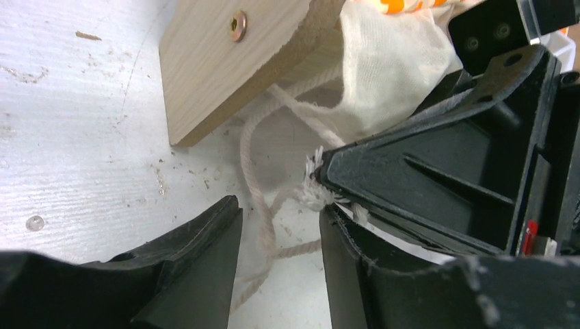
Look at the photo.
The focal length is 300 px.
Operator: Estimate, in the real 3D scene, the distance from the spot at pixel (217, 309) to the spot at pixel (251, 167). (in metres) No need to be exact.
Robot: 0.13
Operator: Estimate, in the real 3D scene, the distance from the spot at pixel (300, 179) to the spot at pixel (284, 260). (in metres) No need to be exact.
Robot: 0.07
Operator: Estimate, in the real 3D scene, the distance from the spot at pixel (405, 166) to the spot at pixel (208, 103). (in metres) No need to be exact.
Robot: 0.09
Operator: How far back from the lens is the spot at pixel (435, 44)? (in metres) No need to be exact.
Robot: 0.16
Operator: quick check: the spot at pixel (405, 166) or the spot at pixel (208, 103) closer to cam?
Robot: spot at pixel (405, 166)
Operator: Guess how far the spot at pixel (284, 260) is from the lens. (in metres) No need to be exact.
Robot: 0.22
